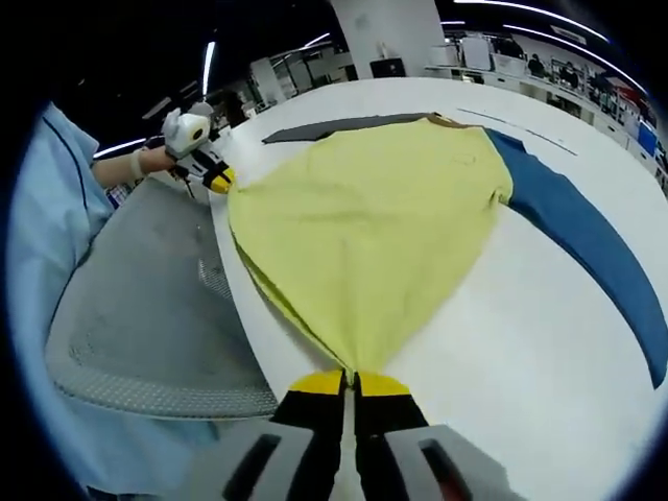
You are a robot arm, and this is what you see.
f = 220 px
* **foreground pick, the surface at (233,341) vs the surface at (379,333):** surface at (379,333)
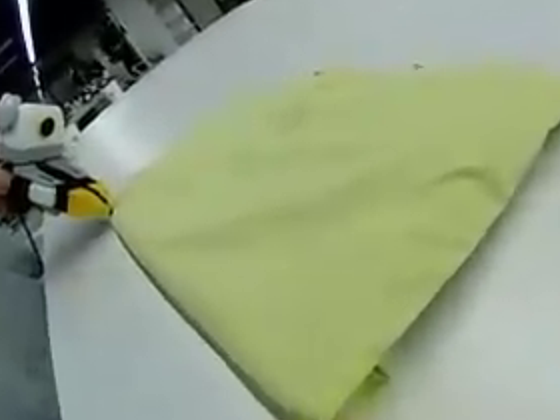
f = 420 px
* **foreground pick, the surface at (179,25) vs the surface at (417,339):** surface at (417,339)
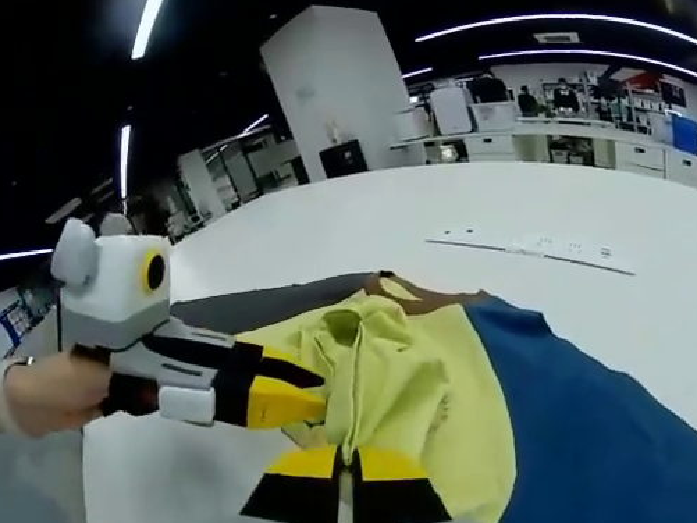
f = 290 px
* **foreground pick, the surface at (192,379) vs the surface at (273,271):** surface at (192,379)
